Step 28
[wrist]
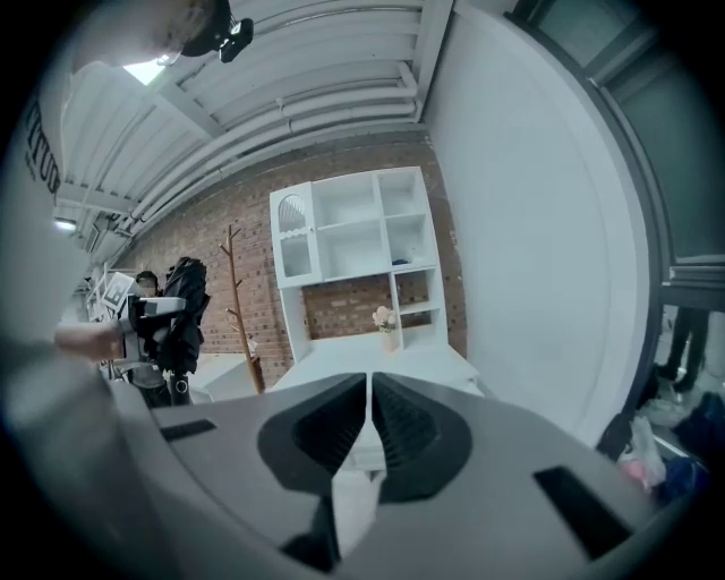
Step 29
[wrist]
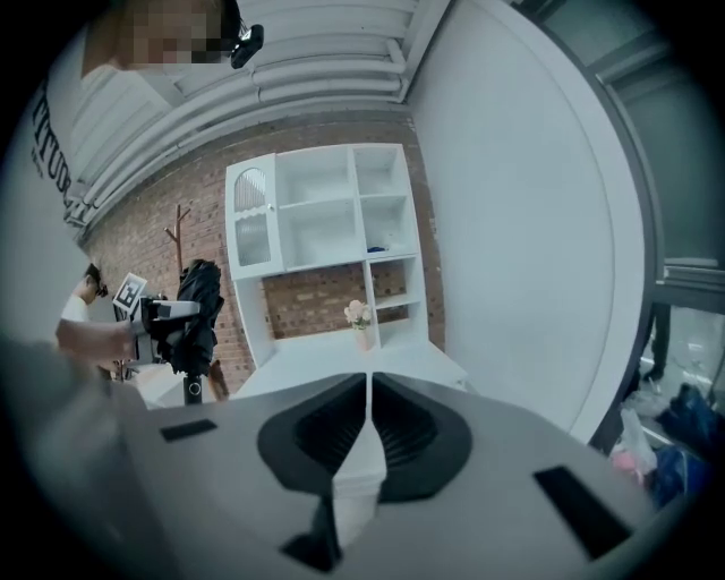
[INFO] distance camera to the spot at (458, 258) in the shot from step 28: 1267 millimetres
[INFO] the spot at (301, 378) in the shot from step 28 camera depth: 827 millimetres
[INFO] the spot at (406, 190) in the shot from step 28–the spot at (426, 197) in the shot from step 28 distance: 291 millimetres
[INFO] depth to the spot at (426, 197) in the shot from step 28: 945 millimetres
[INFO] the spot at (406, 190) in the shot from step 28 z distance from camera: 1162 millimetres
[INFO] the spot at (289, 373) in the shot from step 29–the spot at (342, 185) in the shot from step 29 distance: 1137 millimetres
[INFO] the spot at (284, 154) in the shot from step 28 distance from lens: 1251 millimetres
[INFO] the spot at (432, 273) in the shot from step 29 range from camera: 1230 millimetres
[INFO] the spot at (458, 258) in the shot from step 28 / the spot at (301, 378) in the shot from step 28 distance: 1369 millimetres
